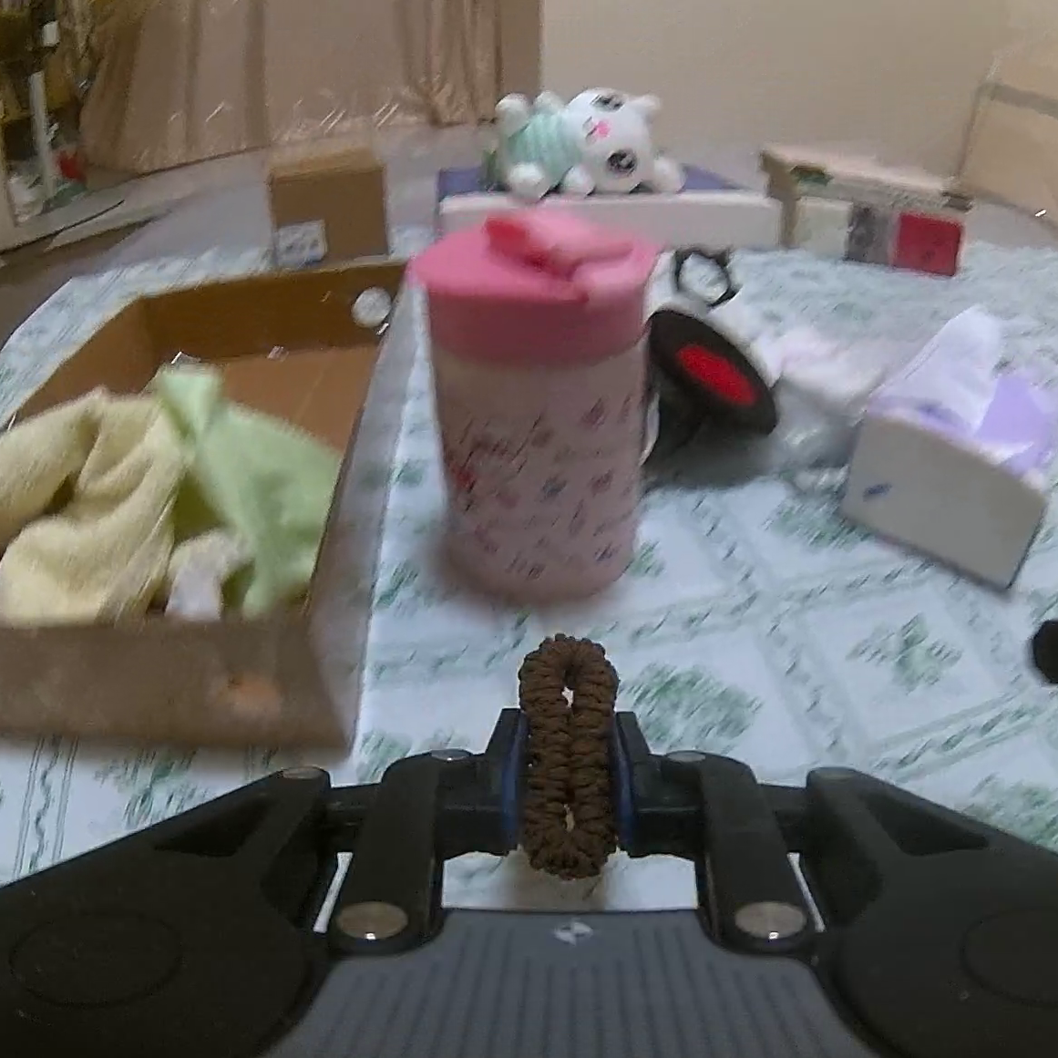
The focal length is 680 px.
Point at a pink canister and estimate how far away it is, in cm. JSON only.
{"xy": [536, 298], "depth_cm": 19.8}
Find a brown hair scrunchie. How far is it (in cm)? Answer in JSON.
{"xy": [556, 845], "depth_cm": 12.2}
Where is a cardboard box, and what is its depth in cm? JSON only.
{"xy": [328, 203], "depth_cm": 58.3}
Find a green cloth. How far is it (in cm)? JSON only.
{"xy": [258, 478], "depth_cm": 25.6}
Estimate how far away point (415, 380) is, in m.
0.420
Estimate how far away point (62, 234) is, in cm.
109.8
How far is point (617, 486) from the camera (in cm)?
26.1
